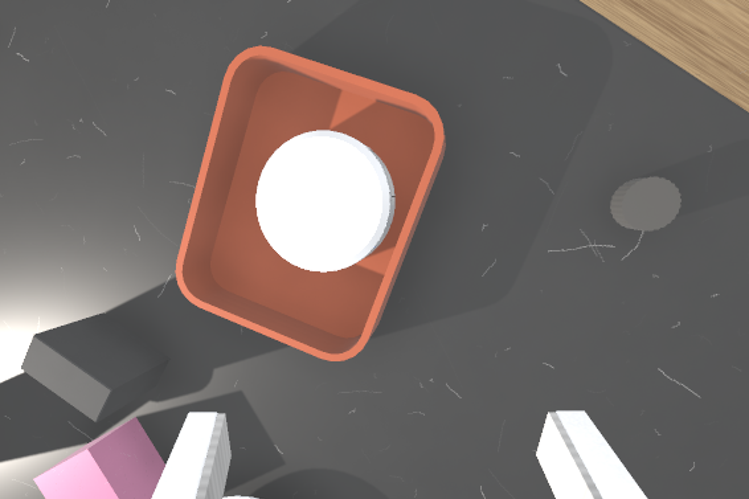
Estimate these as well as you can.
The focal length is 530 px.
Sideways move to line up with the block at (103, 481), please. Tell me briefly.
Something like 6.9 inches left.
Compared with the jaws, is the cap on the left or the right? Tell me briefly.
Looks like right.
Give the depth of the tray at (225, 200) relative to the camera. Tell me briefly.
The camera is 14.5 inches from the tray.
